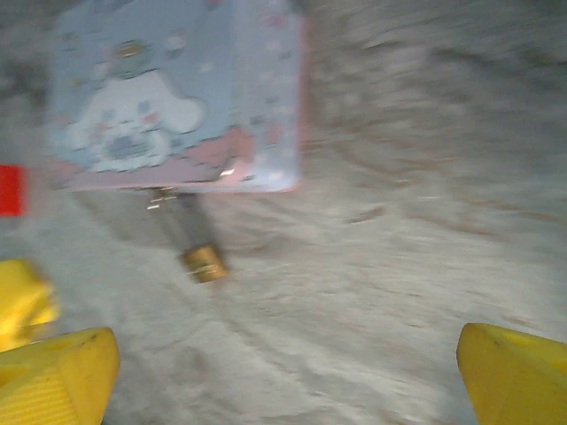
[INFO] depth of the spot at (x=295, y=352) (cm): 22.5
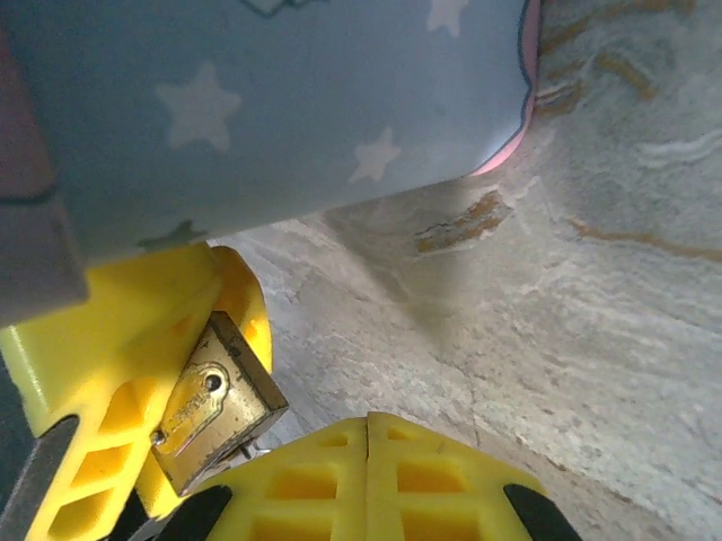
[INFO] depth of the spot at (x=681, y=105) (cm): 4.9
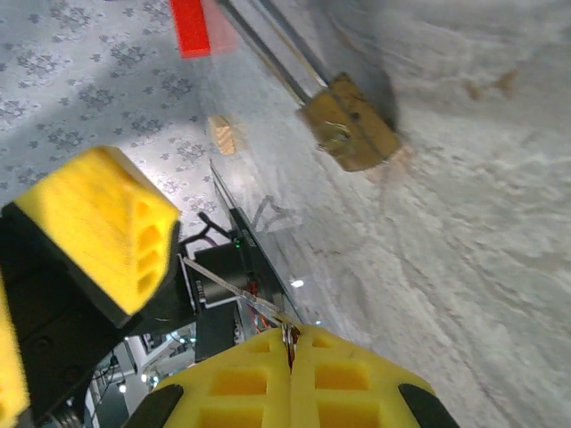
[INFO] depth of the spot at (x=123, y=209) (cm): 9.8
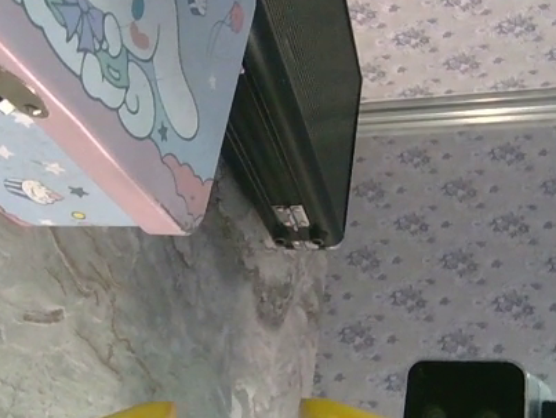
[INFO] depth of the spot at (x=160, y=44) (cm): 16.6
